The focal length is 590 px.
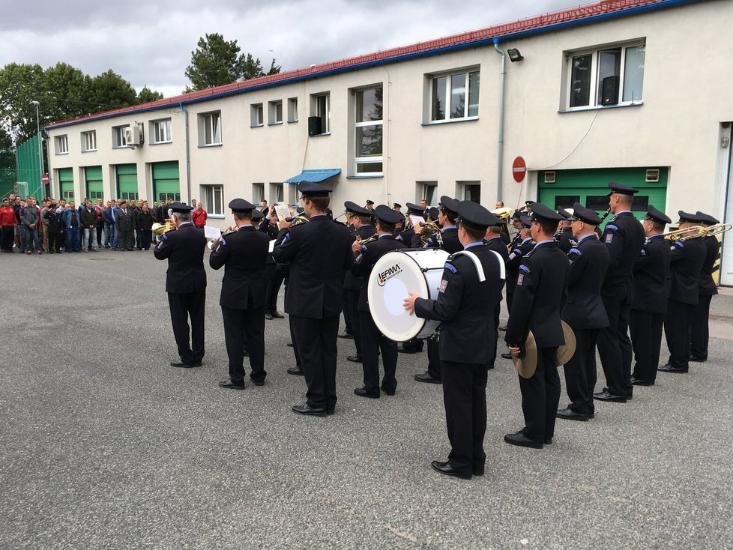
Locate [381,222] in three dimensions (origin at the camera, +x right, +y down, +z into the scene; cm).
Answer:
(16, -54, 606)

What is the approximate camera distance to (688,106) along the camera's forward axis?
40.4 ft

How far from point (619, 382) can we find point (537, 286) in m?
2.11

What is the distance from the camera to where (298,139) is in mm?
21562

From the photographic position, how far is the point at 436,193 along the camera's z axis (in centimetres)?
1734

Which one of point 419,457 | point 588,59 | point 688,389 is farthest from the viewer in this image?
point 588,59

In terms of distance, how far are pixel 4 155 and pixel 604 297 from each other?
4852 cm

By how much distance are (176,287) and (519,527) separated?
15.8 feet

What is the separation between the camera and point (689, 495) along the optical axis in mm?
3902

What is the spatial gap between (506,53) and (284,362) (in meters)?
11.2

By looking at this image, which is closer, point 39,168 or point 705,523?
point 705,523

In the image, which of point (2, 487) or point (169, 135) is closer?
point (2, 487)

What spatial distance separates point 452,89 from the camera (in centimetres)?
1688

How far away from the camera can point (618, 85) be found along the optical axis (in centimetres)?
1359

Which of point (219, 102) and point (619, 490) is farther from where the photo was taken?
point (219, 102)

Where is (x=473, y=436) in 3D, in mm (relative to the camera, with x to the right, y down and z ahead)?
(754, 1140, 4191)

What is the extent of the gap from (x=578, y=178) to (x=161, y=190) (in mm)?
21682

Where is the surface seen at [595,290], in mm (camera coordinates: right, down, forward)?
(2031, 136, 5266)

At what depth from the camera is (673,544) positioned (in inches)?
131

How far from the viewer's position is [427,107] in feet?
57.0

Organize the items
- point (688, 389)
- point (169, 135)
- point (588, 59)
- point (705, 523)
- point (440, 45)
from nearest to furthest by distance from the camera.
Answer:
point (705, 523)
point (688, 389)
point (588, 59)
point (440, 45)
point (169, 135)

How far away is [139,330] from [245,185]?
1606cm

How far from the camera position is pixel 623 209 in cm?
581
